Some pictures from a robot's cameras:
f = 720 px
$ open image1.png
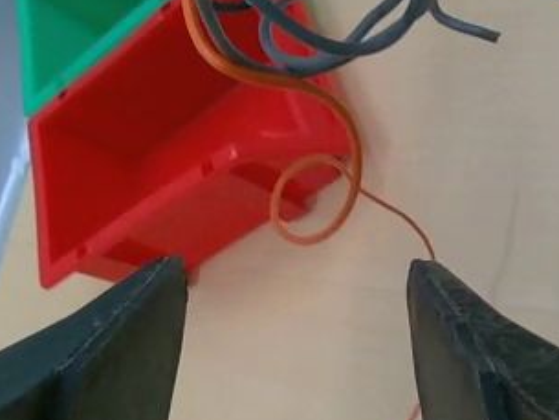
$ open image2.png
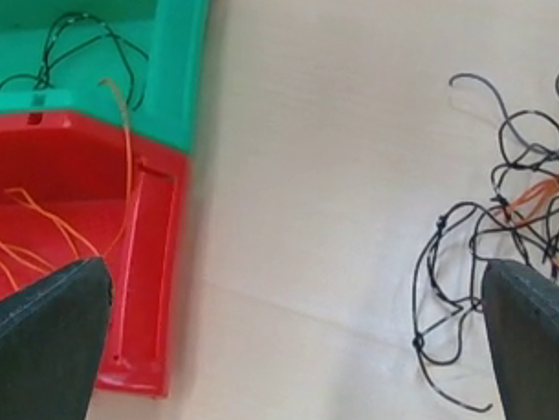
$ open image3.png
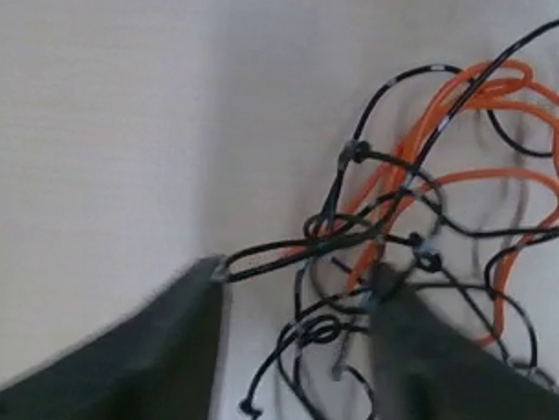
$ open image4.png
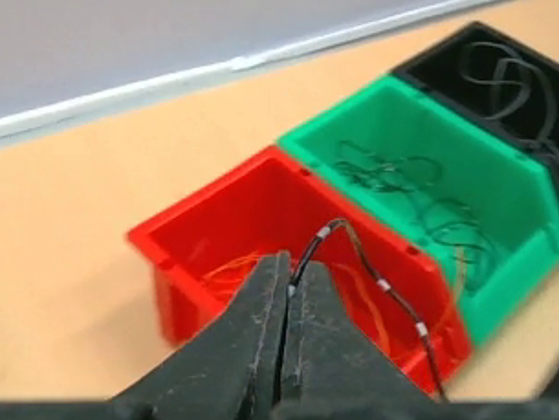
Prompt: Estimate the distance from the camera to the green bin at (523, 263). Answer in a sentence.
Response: The green bin at (523, 263) sits 45.9 centimeters from the camera.

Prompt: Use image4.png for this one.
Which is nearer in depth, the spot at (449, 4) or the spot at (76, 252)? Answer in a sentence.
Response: Depth-wise, of the spot at (449, 4) and the spot at (76, 252), the nearer is the spot at (76, 252).

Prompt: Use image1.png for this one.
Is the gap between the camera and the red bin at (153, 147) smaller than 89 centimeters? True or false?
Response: True.

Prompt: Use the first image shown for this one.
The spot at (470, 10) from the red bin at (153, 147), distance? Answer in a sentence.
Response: Between the spot at (470, 10) and the red bin at (153, 147), the distance is 23.0 centimeters.

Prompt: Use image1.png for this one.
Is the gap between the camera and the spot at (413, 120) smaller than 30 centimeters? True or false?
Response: False.

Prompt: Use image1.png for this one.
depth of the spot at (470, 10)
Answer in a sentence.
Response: The depth at the spot at (470, 10) is 37.2 centimeters.

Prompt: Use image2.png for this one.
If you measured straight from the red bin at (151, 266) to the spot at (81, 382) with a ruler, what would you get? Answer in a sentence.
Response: The estimated distance from the spot at (81, 382) to the red bin at (151, 266) is 20.3 centimeters.

